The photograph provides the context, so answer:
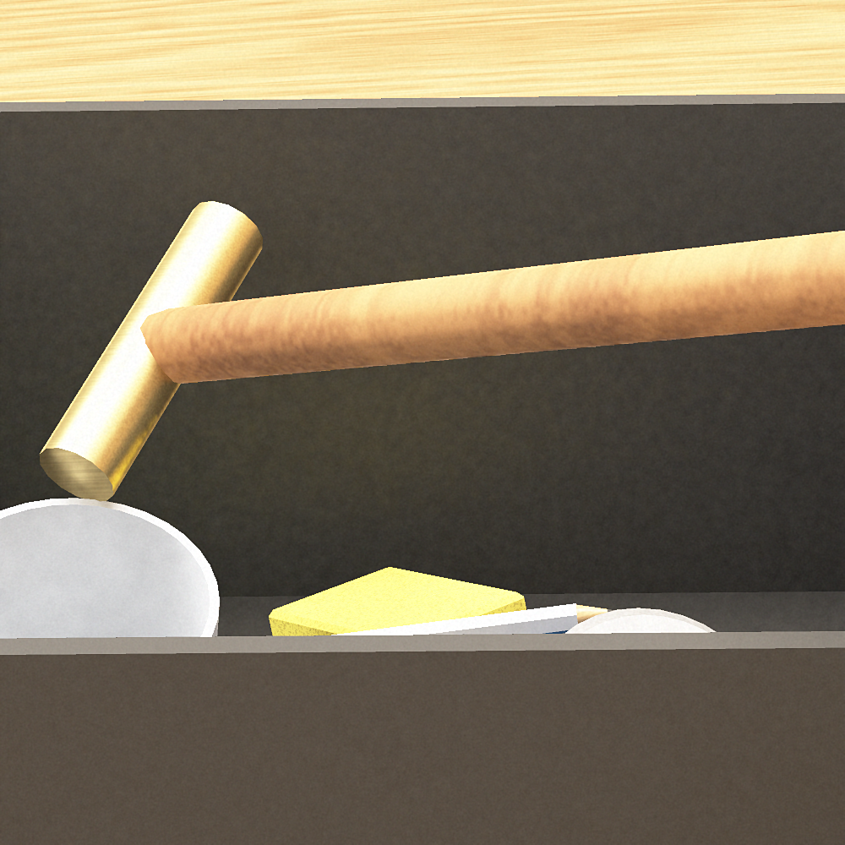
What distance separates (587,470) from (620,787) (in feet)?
1.02

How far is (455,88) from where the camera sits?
1444mm

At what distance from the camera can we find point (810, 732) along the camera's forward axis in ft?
2.47

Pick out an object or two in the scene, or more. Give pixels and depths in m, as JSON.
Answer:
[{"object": "hammer", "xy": [411, 323], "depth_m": 0.837}]

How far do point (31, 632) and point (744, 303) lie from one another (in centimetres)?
30.1

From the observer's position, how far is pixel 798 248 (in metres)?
0.75

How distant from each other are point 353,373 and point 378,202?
0.243 feet

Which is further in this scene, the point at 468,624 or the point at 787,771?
the point at 468,624

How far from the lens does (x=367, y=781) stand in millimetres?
763

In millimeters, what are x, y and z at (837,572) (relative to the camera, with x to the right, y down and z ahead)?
(162, 58, 1094)

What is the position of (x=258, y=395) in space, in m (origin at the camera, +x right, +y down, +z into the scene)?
(-0.061, -0.010, 1.047)

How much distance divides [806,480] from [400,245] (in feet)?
0.61

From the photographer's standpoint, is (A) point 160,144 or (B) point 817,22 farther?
(B) point 817,22

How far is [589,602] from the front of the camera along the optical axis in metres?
1.10

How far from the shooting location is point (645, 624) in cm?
89.1

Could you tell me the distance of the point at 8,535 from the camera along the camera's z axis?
904mm

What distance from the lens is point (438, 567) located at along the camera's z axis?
1.09 m

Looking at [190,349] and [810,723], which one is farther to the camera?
[190,349]
